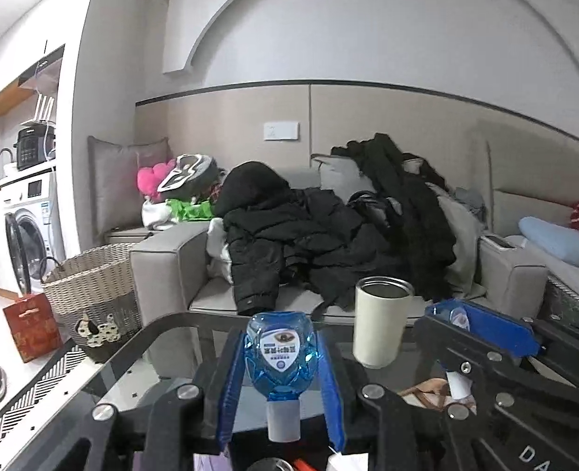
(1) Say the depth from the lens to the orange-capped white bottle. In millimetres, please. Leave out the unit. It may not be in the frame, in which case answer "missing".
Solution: missing
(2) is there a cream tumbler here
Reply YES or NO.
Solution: YES
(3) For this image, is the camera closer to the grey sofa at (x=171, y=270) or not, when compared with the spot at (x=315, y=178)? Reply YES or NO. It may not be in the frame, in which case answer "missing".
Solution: YES
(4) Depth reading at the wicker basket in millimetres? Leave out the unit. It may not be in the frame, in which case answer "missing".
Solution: 853
